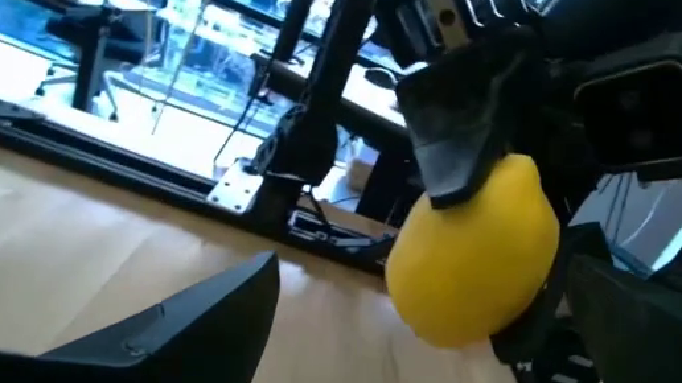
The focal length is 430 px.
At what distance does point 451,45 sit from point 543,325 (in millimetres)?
110

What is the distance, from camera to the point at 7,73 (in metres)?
2.625

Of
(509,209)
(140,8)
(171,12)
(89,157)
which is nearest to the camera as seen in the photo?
(509,209)

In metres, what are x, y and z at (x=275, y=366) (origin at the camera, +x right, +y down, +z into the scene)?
(-0.059, 0.161, 0.397)

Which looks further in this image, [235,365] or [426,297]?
[426,297]

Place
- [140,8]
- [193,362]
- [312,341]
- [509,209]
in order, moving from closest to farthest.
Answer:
[193,362] < [509,209] < [312,341] < [140,8]

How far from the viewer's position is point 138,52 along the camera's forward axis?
7.924 ft

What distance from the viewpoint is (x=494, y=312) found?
0.389ft

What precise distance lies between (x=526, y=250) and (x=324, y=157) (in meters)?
0.447

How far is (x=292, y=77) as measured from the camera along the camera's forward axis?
0.946 m

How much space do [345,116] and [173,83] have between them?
2.608 m

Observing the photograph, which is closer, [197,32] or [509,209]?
[509,209]

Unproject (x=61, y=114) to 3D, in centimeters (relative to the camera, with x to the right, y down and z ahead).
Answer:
(-39.5, -10.9, 63.9)

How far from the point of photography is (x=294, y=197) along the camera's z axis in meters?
0.586

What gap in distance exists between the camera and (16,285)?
1.229 feet

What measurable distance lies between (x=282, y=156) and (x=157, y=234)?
0.547ft

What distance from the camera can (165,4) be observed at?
9.313 ft

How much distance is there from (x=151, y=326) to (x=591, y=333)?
0.273 feet

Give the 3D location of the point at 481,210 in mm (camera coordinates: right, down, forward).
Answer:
(39, 5, 116)

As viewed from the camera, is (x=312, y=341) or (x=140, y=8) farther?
(x=140, y=8)

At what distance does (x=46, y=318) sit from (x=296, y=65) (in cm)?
74.2

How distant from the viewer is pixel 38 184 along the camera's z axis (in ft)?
1.653

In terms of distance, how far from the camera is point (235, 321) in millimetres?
85
